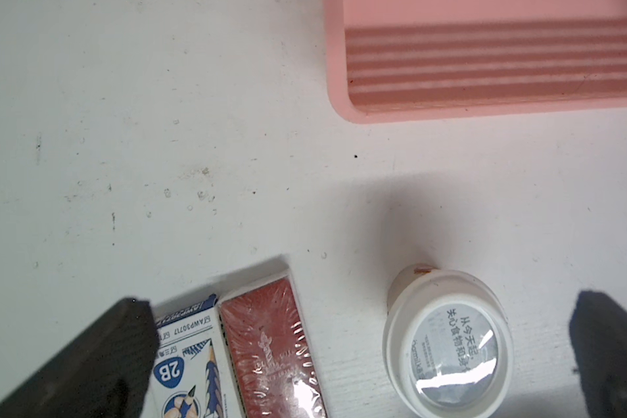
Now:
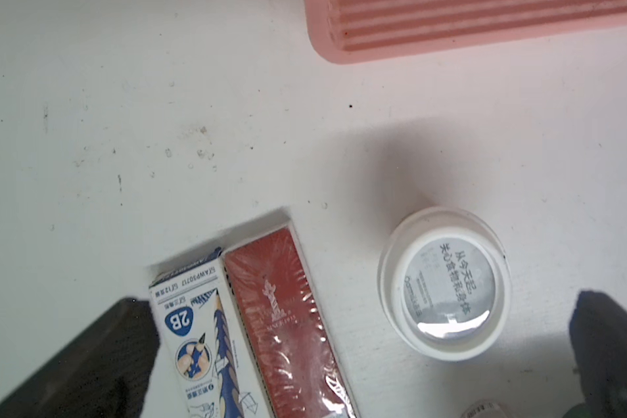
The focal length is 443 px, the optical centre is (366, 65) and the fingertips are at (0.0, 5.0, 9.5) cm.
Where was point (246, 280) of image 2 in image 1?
[241, 331]
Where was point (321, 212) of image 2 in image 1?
[320, 262]
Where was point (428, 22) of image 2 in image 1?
[434, 77]
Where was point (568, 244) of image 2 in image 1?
[555, 303]
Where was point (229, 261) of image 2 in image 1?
[225, 310]
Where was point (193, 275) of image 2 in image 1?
[187, 323]
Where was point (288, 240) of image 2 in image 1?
[287, 291]
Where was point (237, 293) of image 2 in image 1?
[231, 344]
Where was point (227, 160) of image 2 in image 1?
[227, 203]
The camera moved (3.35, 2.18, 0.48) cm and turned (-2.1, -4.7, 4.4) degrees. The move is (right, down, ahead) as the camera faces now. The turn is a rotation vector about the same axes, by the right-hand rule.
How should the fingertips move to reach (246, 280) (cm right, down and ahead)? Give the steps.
Same point in image 1: (241, 331)
Lens distortion: small
Corrected for the turn = (241, 331) rotated by (2.1, 4.7, -4.4) degrees = (301, 312)
Parallax in x = 301 - 246 = 55 px
Pixels from centre = 301 - 366 = -65 px
Depth = (focal length * move right - pixels from centre * move ahead) / parallax = (443 * 3.35 - (-65) * 0.48) / 55 = (1484.05 - (-31.2)) / 55 = 1515.25 / 55 = 27.6 cm
Right of the camera ~ -7.5 cm
Down from the camera ~ 12.5 cm
From the fingertips = (right, down, depth) - fingertips = (-7.5, 12.5, 27.6) - (0.0, 5.0, 9.5) = (-7.5, 7.5, 18.1) cm
Between the fingers? no
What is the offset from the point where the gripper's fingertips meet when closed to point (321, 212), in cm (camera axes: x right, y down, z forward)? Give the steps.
Same point in image 1: (320, 262)
Lens distortion: small
Corrected for the turn = (320, 262) rotated by (2.1, 4.7, -4.4) degrees = (371, 244)
Parallax in x = 371 - 321 = 50 px
Pixels from centre = 371 - 366 = 5 px
Depth = (focal length * move right - pixels from centre * move ahead) / parallax = (443 * 3.35 - 5 * 0.48) / 50 = (1484.05 - 2.4) / 50 = 1481.65 / 50 = 29.6 cm
Right of the camera ~ -3.0 cm
Down from the camera ~ 9.2 cm
From the fingertips = (right, down, depth) - fingertips = (-3.0, 9.2, 29.6) - (0.0, 5.0, 9.5) = (-3.0, 4.2, 20.1) cm
Between the fingers? no
